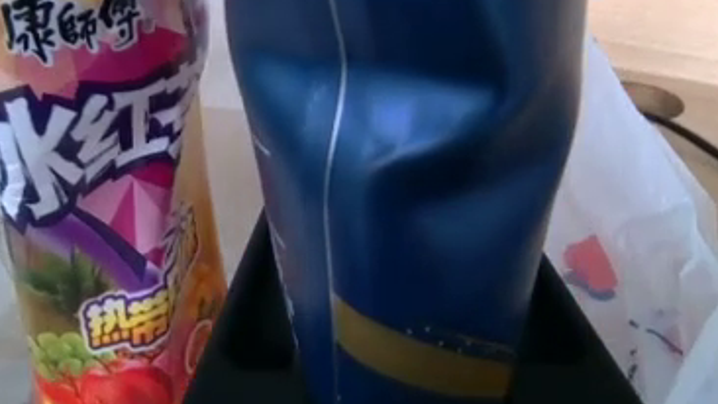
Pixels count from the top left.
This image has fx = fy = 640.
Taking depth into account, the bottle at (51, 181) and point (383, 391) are 79 mm apart.
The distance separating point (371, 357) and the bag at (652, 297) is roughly 170 mm.
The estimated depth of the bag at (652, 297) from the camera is 206 mm.
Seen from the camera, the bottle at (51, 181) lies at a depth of 114 mm.
